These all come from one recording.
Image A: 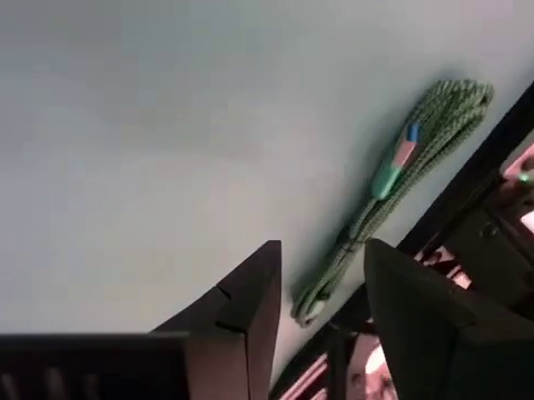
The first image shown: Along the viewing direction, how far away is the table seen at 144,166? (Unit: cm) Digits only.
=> 12.9
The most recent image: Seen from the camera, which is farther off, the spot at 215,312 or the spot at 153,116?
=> spot at 153,116
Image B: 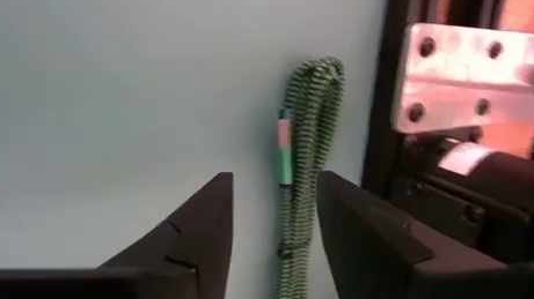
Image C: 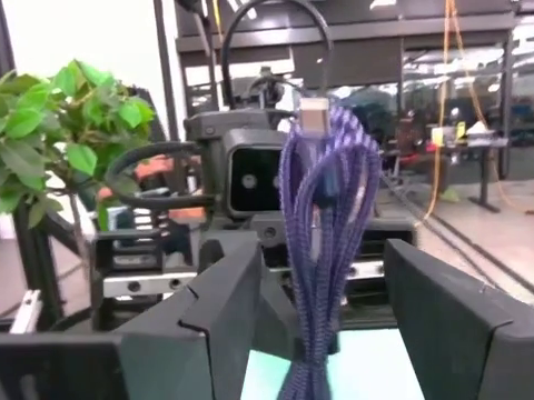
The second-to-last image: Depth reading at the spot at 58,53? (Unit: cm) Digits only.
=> 12.3
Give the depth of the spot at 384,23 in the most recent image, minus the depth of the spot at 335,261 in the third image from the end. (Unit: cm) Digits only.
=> 401.1
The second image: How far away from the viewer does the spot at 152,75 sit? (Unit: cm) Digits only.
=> 13.9
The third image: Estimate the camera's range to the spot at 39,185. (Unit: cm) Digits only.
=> 36.1
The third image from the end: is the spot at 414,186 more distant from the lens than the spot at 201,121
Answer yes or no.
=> Yes
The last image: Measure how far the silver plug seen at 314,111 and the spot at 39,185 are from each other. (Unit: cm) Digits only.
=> 34.6
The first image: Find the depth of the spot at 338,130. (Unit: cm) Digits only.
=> 13.9
